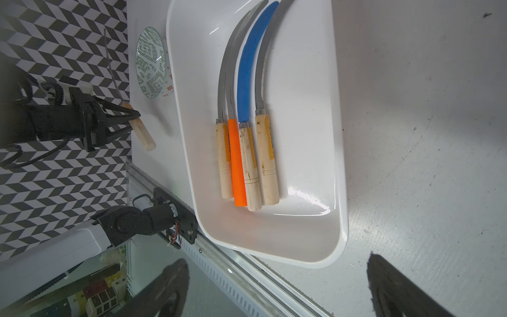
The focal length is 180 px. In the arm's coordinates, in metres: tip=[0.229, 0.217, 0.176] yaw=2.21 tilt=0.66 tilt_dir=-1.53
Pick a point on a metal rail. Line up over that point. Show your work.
Metal rail: at (247, 274)
Going straight down, the gripper lands at: (332, 195)
Error right in the image ≈ -0.148 m
Error up in the image ≈ -0.171 m
Image right, in the arm's axes = (cos(yaw), sin(yaw)) = (cos(2.21), sin(2.21)) = (-0.597, 0.803)
Image up, in the arm's axes = (-sin(yaw), cos(yaw)) = (-0.803, -0.597)
Move = error right × image right + error up × image up = -0.148 × (-0.597, 0.803) + (-0.171) × (-0.803, -0.597) = (0.226, -0.017) m
New position = tip + move = (0.229, 0.217) + (0.226, -0.017) = (0.455, 0.200) m
Distance to move = √(0.226² + (-0.017)²) = 0.227 m
Lined up before moving (within 0.02 m)? 0.227 ≥ 0.02, so no
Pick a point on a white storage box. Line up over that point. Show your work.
White storage box: at (315, 136)
Going straight down, the gripper lands at: (332, 195)
Error right in the image ≈ -0.024 m
Error up in the image ≈ 0.069 m
Image right, in the arm's axes = (cos(yaw), sin(yaw)) = (cos(2.21), sin(2.21)) = (-0.597, 0.803)
Image up, in the arm's axes = (-sin(yaw), cos(yaw)) = (-0.803, -0.597)
Move = error right × image right + error up × image up = -0.024 × (-0.597, 0.803) + 0.069 × (-0.803, -0.597) = (-0.041, -0.060) m
New position = tip + move = (0.229, 0.217) + (-0.041, -0.060) = (0.188, 0.157) m
Distance to move = √((-0.041)² + (-0.060)²) = 0.073 m
Lined up before moving (within 0.02 m)? 0.073 ≥ 0.02, so no
